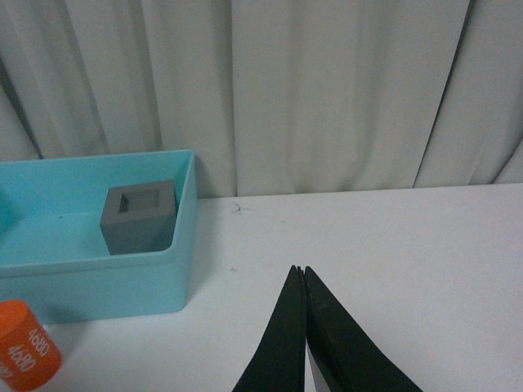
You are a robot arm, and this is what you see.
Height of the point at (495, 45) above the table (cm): 24.3
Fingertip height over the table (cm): 24.8
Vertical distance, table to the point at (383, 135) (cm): 11.1
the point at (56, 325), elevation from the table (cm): 0.0
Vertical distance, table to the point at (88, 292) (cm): 5.3
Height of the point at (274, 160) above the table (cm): 7.3
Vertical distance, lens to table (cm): 32.4
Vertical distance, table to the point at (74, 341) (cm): 0.0
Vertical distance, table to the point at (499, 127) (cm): 11.7
